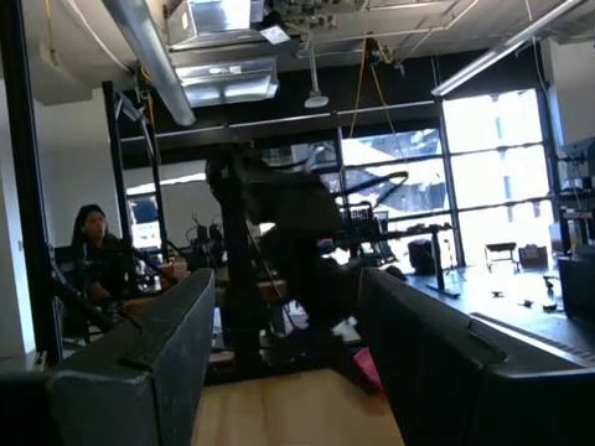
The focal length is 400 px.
Operator: i need the depth for the point at [553, 302]
Robot: The point at [553, 302] has a depth from the camera of 3.89 metres.
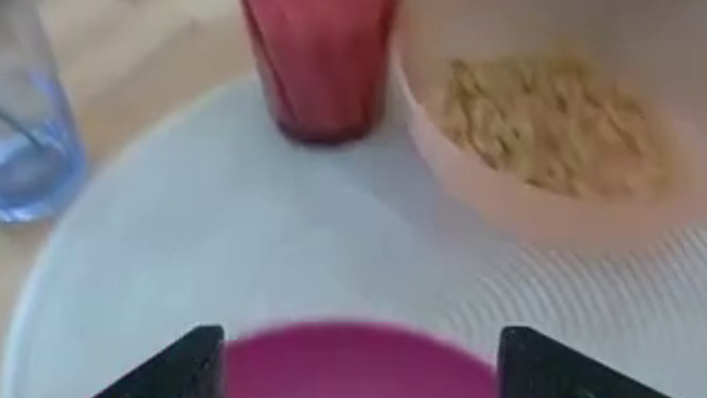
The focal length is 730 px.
Operator: i need the depth for the point at [361, 144]
Robot: The point at [361, 144] has a depth from the camera of 0.38 metres.
